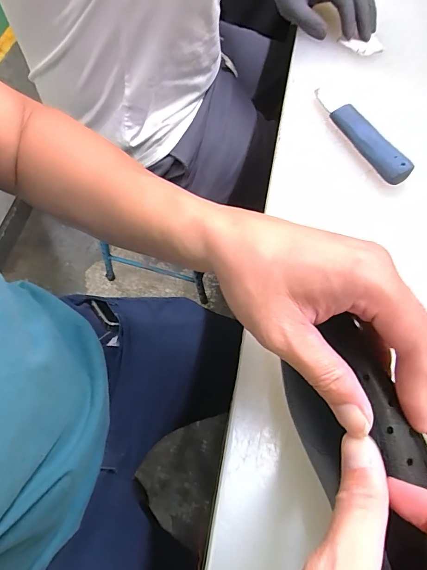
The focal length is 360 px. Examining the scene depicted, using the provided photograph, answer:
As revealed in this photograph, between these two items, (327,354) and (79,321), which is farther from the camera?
(79,321)

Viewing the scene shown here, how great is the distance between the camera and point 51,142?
0.293 m

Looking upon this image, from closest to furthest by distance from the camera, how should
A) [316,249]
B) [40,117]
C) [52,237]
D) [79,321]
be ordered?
1. [316,249]
2. [40,117]
3. [79,321]
4. [52,237]

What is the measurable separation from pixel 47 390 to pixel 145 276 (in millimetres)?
906

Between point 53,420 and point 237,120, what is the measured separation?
52.5cm

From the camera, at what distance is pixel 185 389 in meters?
0.516

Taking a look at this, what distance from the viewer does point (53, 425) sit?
0.277 meters

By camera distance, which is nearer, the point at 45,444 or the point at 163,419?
the point at 45,444

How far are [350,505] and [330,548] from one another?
0.91 inches

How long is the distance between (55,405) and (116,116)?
0.413m

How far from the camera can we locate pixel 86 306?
49.6 centimetres

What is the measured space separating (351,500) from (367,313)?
92 mm

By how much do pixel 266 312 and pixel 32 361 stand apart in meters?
0.186

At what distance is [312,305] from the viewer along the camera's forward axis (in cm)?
19.0

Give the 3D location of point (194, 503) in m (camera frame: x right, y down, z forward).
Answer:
(-0.048, 0.548, 0.904)

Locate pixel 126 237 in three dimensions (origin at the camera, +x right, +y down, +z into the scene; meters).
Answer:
(-0.064, -0.035, 0.266)

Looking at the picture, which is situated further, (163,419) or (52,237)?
(52,237)

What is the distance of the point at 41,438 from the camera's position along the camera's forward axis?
26.1cm

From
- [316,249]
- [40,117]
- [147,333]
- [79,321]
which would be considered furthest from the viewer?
[147,333]

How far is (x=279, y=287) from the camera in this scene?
19.0 centimetres

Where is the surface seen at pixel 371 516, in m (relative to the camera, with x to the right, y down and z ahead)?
(0.074, 0.109, 0.170)

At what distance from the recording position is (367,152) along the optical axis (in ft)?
1.309

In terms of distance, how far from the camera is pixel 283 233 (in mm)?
200
